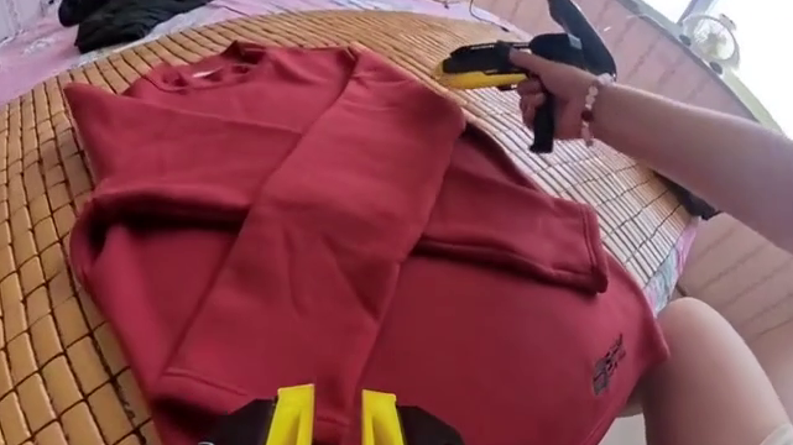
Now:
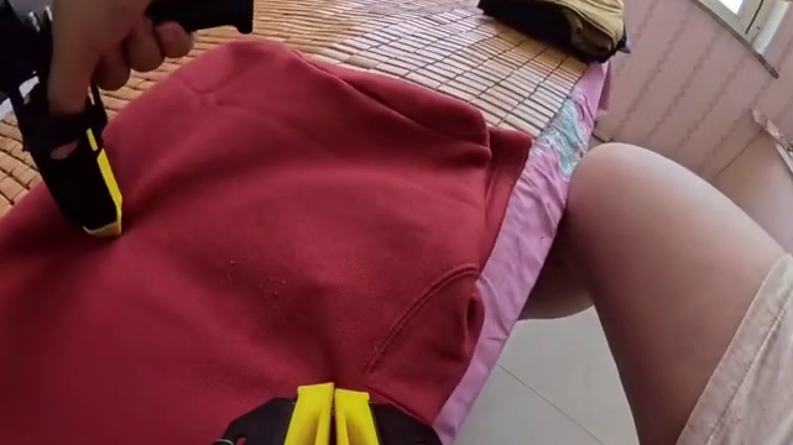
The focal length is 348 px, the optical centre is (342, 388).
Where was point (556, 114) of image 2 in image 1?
[658, 261]
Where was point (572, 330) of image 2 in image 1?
hidden
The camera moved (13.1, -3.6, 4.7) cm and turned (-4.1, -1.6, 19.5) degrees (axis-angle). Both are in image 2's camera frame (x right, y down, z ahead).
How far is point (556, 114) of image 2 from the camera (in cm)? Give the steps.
Same point in image 1: (658, 261)
Lens distortion: too large to triangulate
Estimated depth ≈ 28.4 cm
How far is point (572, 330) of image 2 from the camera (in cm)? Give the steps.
Same point in image 1: hidden, so can't triangulate
Estimated depth ≈ 76.8 cm
